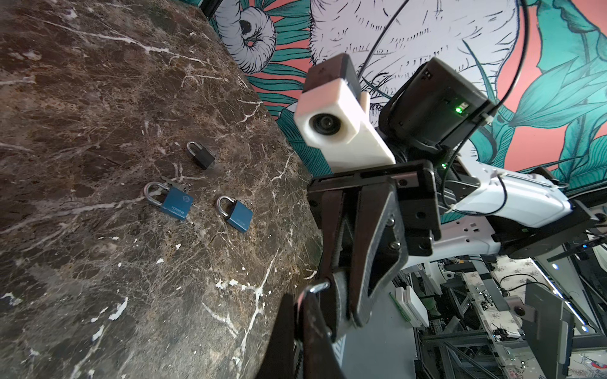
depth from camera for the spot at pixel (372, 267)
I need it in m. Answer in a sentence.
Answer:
Along the camera's viewing axis, the spot at pixel (372, 267) is 0.152 m out.
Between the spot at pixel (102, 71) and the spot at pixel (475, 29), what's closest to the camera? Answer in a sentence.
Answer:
Checking the spot at pixel (102, 71) against the spot at pixel (475, 29), the one with less depth is the spot at pixel (102, 71).
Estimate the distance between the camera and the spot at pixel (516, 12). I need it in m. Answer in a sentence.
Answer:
The picture puts the spot at pixel (516, 12) at a depth of 0.465 m.
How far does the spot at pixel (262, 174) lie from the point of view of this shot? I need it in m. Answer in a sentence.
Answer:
Seen from the camera, the spot at pixel (262, 174) lies at a depth of 0.507 m.
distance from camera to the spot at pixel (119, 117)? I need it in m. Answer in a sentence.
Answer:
The spot at pixel (119, 117) lies at roughly 0.307 m from the camera.
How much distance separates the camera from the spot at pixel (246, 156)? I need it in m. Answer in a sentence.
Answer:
The distance between the lens and the spot at pixel (246, 156) is 0.491 m.
